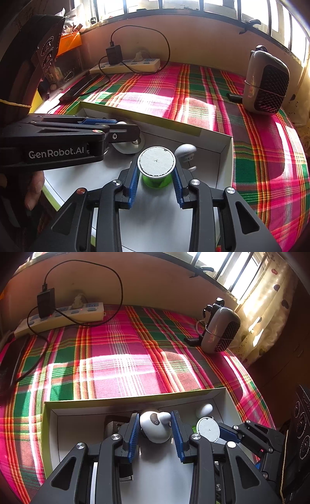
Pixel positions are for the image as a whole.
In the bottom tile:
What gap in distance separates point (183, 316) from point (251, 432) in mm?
457

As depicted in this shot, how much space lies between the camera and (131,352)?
0.652ft

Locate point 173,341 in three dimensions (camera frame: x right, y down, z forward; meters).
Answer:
(0.042, -0.096, 0.262)

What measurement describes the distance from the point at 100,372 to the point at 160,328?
0.204 m

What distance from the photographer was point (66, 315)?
173mm

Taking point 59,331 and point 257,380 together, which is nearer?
point 59,331

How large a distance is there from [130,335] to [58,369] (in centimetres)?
15.3

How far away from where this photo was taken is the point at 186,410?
16.3cm

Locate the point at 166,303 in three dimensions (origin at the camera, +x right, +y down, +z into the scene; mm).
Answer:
(43, -301, 375)

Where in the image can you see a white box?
[48, 426]

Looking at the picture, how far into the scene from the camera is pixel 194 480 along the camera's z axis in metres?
0.046

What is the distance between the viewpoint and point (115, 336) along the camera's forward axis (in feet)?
0.689

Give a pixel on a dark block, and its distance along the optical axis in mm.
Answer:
(114, 424), 103 mm

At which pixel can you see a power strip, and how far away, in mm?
(77, 316), 191 mm

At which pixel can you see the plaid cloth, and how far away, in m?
(120, 360), 0.179 m

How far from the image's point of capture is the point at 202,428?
118mm

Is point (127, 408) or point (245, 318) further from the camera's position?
point (245, 318)

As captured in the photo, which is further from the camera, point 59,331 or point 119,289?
point 119,289

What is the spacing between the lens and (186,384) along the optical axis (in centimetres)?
19.5

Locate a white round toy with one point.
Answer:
(155, 430)

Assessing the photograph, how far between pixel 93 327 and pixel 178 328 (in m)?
0.234

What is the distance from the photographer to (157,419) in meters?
0.110
